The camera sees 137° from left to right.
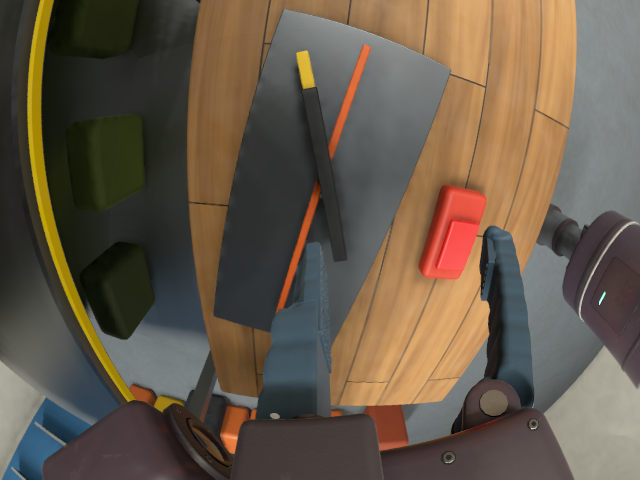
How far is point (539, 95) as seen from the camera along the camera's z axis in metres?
0.271

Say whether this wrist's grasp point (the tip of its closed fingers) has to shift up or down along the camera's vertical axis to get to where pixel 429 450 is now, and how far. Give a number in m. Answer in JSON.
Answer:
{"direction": "down", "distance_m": 0.040}

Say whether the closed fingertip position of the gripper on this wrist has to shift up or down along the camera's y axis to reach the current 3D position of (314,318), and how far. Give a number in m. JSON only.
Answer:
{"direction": "down", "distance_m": 0.020}

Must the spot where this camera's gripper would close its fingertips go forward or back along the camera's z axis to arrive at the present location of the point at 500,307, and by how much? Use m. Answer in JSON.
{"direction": "back", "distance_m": 0.099}

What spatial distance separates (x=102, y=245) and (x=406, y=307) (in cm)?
120.1

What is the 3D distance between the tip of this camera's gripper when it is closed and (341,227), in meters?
0.136

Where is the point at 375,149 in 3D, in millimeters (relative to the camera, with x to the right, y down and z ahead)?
(68, -111, 312)

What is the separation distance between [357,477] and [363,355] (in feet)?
1.643

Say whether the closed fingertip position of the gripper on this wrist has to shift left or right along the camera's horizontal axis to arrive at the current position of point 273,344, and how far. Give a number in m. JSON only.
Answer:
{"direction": "left", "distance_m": 0.024}

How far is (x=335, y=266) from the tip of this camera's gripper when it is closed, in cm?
18.5

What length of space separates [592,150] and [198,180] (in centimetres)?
203.5

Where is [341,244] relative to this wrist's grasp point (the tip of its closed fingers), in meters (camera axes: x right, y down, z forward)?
(0.024, -0.011, 0.140)

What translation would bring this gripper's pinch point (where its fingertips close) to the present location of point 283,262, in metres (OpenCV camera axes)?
(-0.056, 0.016, 0.181)

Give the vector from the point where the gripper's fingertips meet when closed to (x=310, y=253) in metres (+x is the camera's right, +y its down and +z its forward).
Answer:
(-0.010, -0.007, -0.023)

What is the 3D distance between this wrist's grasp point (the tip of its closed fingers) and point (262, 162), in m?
0.180

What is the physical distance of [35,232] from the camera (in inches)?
8.39

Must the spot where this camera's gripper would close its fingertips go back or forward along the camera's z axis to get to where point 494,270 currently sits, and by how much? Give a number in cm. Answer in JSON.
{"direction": "back", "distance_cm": 6.8}

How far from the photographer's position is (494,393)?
7.0 cm

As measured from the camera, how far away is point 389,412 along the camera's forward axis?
70.52 inches

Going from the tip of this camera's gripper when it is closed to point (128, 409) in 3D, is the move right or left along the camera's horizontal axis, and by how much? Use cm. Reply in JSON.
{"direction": "left", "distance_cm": 6.2}
